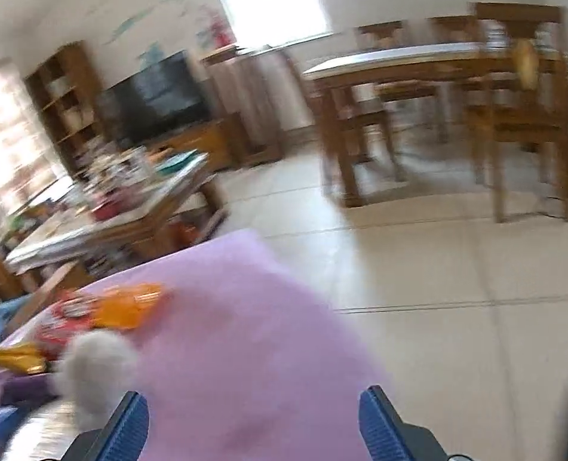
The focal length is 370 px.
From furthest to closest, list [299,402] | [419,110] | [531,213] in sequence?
[419,110]
[531,213]
[299,402]

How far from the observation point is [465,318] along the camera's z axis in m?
1.169

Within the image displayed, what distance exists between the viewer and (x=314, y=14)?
10.022 ft

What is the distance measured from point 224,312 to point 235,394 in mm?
100

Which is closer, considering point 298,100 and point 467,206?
point 467,206

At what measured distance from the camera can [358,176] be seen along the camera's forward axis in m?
2.501

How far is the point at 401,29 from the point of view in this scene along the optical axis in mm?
2768

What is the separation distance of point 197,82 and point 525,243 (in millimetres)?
3095

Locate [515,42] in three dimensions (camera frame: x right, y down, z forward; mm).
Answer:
(961, -841, 1174)

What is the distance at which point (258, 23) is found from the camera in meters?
3.233

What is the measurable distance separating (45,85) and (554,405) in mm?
5167

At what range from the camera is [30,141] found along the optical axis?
3.631 m

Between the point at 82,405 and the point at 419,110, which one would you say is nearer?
the point at 82,405

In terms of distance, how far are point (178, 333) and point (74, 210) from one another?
2.495m

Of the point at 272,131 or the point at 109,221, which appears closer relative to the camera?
the point at 109,221

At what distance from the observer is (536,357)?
0.922 metres

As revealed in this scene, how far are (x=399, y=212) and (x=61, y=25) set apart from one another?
4.414 meters

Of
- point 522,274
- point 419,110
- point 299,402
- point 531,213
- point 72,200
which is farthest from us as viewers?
point 419,110

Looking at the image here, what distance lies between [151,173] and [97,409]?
2.095m

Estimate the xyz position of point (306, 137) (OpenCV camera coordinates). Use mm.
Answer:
(223, -921, 3559)

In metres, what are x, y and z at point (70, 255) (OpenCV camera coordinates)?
(-1.325, 0.105, 2.025)

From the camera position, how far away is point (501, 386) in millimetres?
889

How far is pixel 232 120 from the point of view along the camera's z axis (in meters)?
3.354
